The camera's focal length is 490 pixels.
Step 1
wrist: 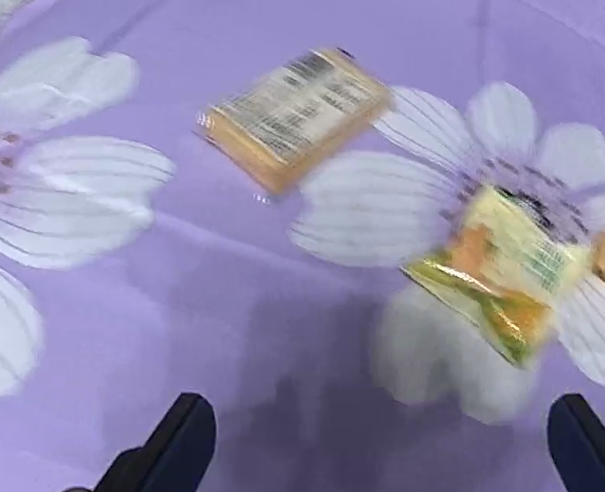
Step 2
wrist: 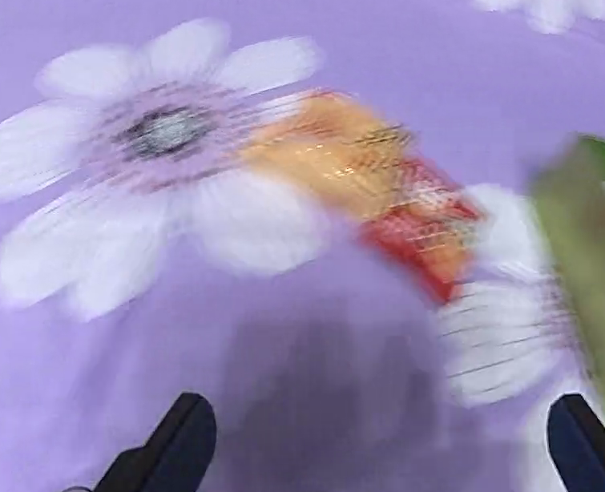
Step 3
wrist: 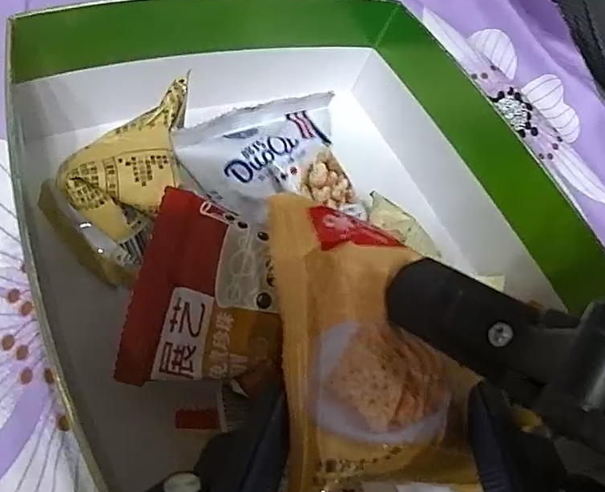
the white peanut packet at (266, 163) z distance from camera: 0.177 meters.
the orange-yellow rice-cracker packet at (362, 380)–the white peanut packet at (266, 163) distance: 0.096 meters.
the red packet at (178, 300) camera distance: 0.141 meters.
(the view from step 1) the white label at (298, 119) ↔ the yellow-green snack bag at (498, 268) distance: 0.127 meters.
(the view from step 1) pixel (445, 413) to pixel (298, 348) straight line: 0.070 meters.
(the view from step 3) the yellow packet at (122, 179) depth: 0.153 meters.
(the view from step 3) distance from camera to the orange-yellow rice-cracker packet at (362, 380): 0.107 meters.
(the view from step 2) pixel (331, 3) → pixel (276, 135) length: 0.227 meters.
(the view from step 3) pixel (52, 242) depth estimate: 0.181 meters.
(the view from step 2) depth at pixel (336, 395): 0.208 meters.
